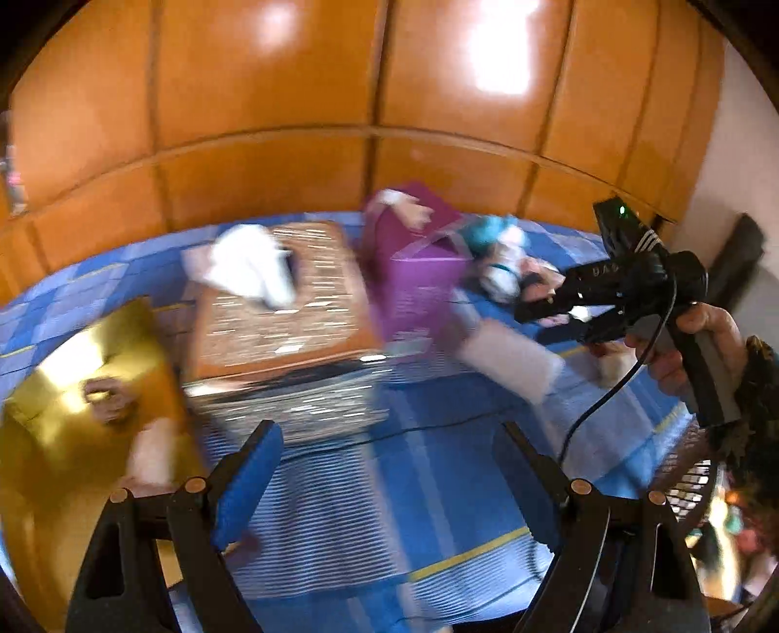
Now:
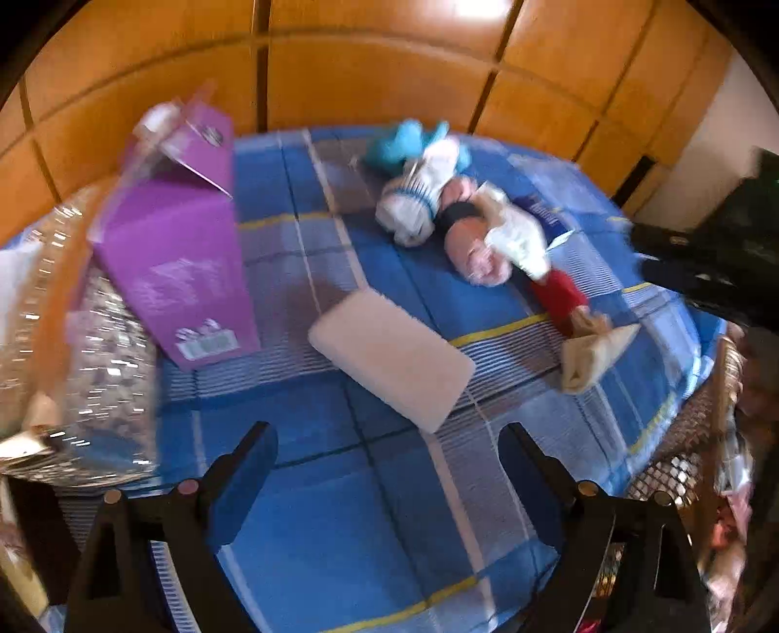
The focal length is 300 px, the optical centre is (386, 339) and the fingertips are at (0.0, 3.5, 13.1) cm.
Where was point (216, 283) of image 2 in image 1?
[437, 303]
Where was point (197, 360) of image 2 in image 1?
[395, 357]
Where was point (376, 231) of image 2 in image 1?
[480, 292]
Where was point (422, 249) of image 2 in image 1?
[512, 304]
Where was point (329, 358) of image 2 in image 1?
[472, 364]
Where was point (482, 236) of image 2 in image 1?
[547, 294]
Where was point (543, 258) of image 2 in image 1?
[584, 307]
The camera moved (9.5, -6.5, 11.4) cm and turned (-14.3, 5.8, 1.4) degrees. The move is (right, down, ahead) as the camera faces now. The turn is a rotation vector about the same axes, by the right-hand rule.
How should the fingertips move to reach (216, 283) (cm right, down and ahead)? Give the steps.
In image 1: (437, 303)
Lens distortion: too large to triangulate
Estimated depth ≈ 11.9 cm
Right of the camera ≈ -7.7 cm
Down from the camera ≈ -2.6 cm
From the fingertips = (right, down, depth) − fingertips = (-7.7, -2.6, 11.9) − (0.0, 3.5, 13.1) = (-7.7, -6.1, -1.2) cm
Between the fingers? no
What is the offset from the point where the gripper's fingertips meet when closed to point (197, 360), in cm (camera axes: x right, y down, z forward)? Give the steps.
In image 1: (395, 357)
Lens distortion: too large to triangulate
Estimated depth ≈ 15.8 cm
Right of the camera ≈ -11.6 cm
Down from the camera ≈ 1.2 cm
From the fingertips = (right, down, depth) − fingertips = (-11.6, 1.2, 15.8) − (0.0, 3.5, 13.1) = (-11.6, -2.3, 2.7) cm
Between the fingers? no
